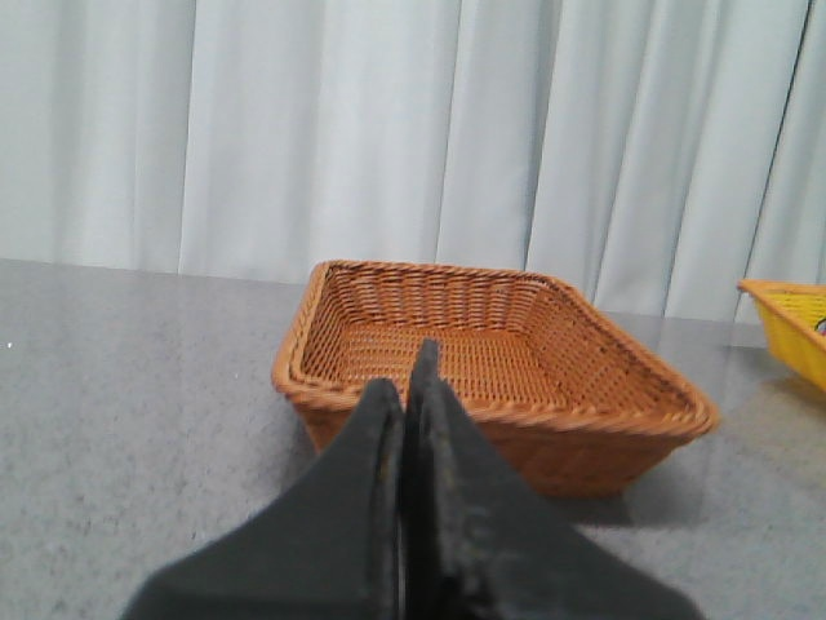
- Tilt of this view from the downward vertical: 75 degrees
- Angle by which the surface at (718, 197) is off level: 89 degrees
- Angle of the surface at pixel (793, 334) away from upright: 29 degrees
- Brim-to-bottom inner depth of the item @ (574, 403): 55 mm
